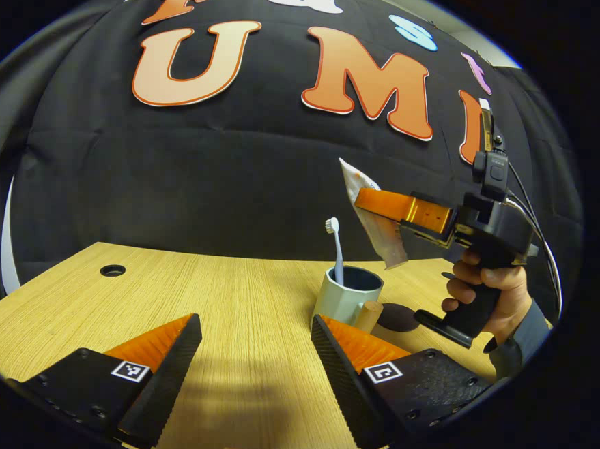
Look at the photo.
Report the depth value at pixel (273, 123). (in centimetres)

From where the picture was taken, pixel (273, 123) is about 19.3 cm away.

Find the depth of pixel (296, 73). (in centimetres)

The camera is separated from pixel (296, 73) by 17.4 cm.

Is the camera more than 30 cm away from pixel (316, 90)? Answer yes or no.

No.

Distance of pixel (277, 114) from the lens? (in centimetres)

Pixel (277, 114) is at a depth of 19.0 cm.

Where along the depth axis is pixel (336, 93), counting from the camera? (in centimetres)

Pixel (336, 93) sits 18.5 cm from the camera.

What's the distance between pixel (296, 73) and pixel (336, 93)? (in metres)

The actual distance between pixel (296, 73) and pixel (336, 93) is close to 0.046 m.

